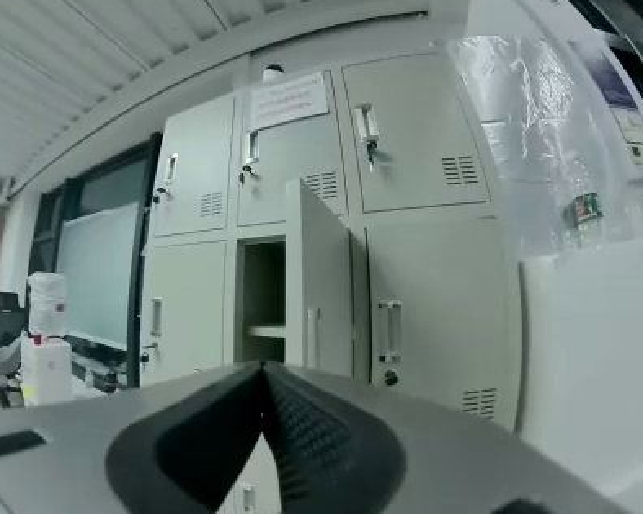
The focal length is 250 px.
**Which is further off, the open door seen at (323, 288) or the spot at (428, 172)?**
spot at (428, 172)

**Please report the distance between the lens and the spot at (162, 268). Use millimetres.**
588

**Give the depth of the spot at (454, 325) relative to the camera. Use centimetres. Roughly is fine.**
44

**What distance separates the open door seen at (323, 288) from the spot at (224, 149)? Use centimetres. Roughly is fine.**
51

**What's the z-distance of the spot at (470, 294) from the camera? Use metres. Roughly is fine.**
0.44

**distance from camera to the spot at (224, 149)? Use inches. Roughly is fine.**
24

